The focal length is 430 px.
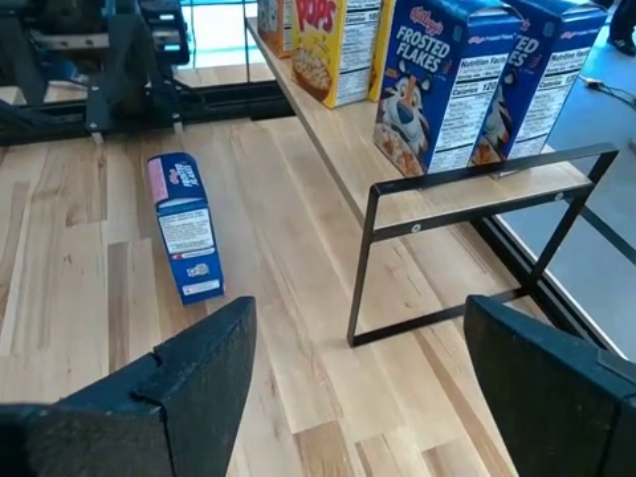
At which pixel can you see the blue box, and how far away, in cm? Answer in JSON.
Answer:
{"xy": [186, 227], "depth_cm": 34.6}

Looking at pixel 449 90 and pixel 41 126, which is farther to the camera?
pixel 41 126

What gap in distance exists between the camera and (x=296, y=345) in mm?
391

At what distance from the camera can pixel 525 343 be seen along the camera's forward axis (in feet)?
0.254

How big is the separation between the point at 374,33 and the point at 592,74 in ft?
10.847

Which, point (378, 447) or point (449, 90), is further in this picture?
point (378, 447)

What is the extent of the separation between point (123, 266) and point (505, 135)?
0.377 metres

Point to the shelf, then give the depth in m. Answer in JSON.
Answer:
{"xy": [478, 184], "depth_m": 0.329}

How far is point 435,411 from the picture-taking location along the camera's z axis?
35.5 centimetres

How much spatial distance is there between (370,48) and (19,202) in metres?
0.432

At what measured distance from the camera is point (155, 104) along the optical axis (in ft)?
2.005

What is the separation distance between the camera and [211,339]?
0.264ft

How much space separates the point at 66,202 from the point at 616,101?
3.252 m

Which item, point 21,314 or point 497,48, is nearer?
point 497,48

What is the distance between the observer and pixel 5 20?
333mm

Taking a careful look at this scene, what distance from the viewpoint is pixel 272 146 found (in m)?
0.612

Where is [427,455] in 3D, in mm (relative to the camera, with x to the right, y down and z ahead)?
(85, 168, 330)

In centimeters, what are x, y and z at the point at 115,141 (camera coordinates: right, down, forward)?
(-28.0, -13.5, 59.9)

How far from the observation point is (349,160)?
34.5cm
